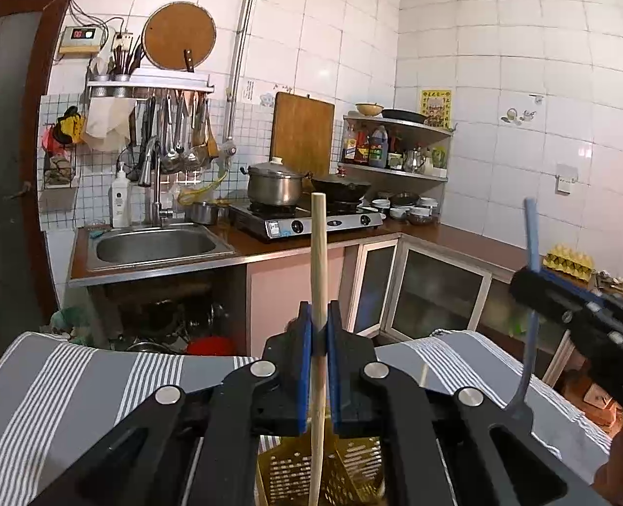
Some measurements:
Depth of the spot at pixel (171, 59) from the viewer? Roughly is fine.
I'd say 42 inches.
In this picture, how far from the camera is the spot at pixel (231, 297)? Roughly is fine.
Its depth is about 46 inches.
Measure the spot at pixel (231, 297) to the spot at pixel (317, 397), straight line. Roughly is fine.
About 44 inches, straight-line.
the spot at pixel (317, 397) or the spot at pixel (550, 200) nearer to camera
It looks like the spot at pixel (317, 397) is nearer.
